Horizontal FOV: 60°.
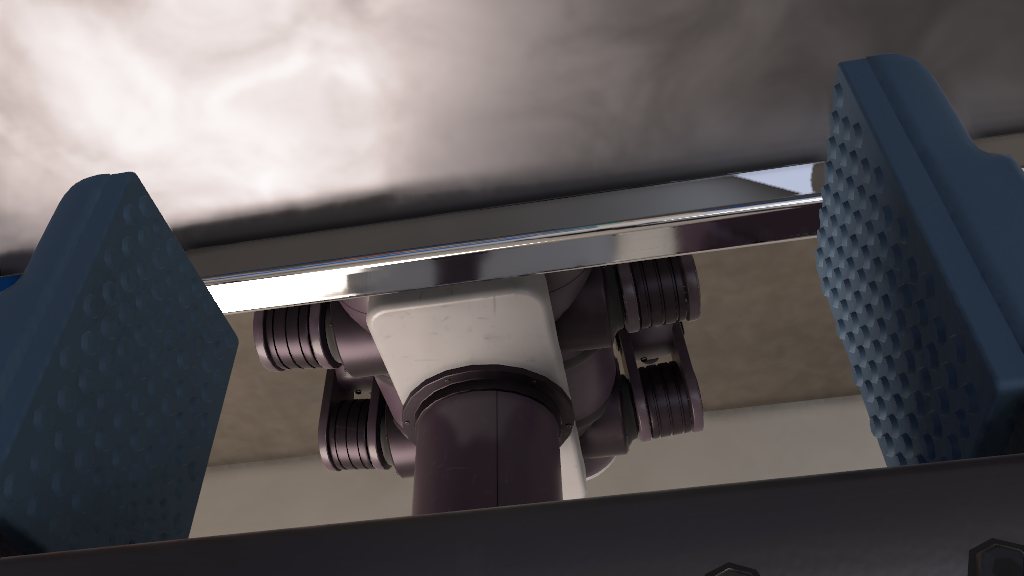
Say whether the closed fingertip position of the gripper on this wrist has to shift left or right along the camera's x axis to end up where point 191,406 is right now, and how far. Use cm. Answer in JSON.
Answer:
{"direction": "left", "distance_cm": 4.5}

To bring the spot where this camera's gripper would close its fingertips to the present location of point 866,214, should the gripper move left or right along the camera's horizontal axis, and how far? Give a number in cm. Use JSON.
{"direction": "right", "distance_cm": 4.6}

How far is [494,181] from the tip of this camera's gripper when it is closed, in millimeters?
305

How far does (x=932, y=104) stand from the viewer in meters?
0.102

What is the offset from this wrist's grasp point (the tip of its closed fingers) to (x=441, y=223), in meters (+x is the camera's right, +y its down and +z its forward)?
(-0.033, -0.022, 0.307)

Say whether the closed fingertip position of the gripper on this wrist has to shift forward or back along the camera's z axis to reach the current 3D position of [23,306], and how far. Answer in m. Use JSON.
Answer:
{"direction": "back", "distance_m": 0.026}

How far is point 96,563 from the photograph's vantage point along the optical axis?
7.1 cm

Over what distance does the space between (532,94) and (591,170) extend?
0.053 meters

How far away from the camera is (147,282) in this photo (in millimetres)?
122

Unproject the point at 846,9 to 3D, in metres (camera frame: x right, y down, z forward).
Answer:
(0.140, -0.117, 0.368)

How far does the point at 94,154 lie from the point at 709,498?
0.418 meters

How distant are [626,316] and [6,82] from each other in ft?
2.259

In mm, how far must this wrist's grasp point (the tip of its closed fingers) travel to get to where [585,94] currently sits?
279

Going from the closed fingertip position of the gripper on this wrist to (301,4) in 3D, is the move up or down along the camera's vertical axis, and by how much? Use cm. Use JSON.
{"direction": "up", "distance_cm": 10.7}

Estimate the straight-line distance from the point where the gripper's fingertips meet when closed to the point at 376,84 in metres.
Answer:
0.279

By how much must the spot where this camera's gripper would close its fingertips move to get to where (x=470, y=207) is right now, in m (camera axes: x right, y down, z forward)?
(-0.019, -0.031, 0.314)

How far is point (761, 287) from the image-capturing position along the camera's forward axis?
1.735 m

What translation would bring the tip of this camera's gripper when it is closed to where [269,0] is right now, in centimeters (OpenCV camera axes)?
(-9.7, -10.8, 23.1)

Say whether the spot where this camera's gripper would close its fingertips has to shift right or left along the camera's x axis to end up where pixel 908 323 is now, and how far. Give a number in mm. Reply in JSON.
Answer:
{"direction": "right", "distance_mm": 46}

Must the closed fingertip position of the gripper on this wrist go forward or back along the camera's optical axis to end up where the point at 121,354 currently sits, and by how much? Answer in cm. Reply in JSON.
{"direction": "back", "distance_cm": 1.8}
